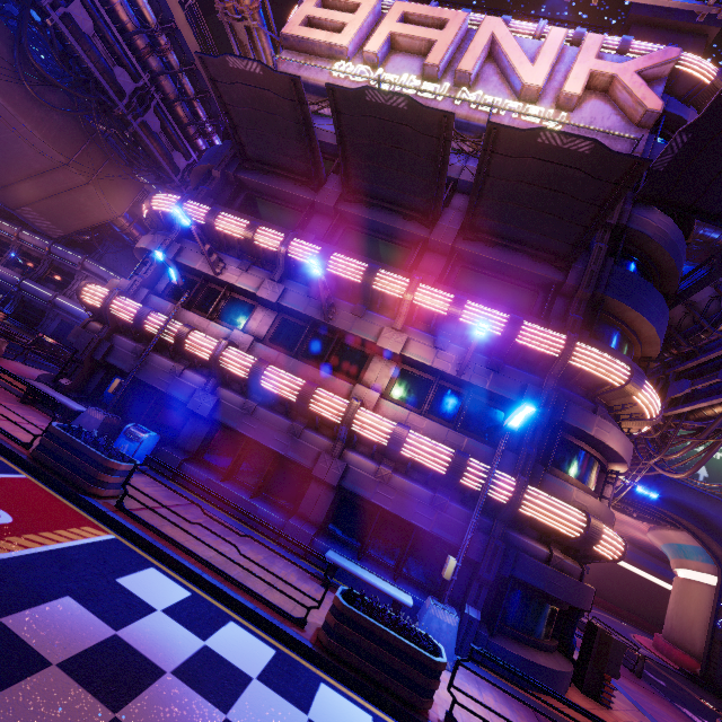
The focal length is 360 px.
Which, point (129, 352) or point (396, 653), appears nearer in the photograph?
point (396, 653)

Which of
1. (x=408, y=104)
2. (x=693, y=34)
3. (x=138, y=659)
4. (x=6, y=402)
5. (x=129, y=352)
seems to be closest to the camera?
(x=138, y=659)

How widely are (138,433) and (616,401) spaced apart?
15.1 m

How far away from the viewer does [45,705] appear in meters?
3.53

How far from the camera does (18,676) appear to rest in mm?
3670

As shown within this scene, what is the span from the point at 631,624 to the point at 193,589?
78655 mm

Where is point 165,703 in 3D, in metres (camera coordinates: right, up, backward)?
(-2.27, -3.96, -4.18)

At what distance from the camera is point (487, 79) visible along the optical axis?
14547 millimetres

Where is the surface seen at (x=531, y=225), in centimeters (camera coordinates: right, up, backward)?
(573, 456, -1210)

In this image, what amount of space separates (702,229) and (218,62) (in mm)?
53440

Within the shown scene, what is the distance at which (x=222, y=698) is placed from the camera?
4.64m

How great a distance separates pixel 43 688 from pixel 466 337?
11781mm

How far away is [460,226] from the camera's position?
1369 cm

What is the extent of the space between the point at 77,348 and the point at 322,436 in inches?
391

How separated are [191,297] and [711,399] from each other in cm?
1990

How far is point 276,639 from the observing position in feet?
21.2

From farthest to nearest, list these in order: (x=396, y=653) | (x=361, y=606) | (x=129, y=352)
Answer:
(x=129, y=352)
(x=361, y=606)
(x=396, y=653)

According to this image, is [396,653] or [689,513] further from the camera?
[689,513]

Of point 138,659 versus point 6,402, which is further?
point 6,402

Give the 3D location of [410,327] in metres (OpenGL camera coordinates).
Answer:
(1.71, 1.16, -12.60)

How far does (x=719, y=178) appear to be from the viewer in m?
11.2

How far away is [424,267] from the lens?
13789mm

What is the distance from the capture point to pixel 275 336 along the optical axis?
1385cm
